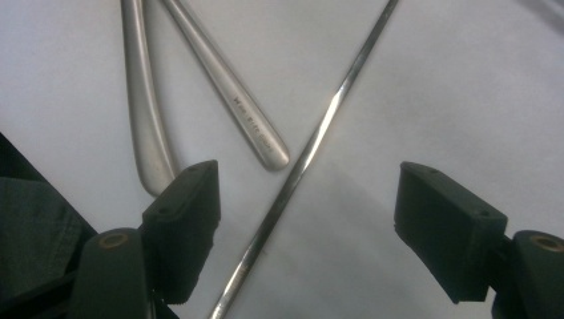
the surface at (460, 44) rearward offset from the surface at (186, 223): 67 millimetres
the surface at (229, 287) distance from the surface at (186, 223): 70 millimetres
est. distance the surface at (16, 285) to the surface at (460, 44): 280 millimetres
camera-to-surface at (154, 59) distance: 138 millimetres
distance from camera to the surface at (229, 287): 127 millimetres
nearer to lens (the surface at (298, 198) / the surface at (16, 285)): the surface at (298, 198)
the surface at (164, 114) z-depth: 135 millimetres
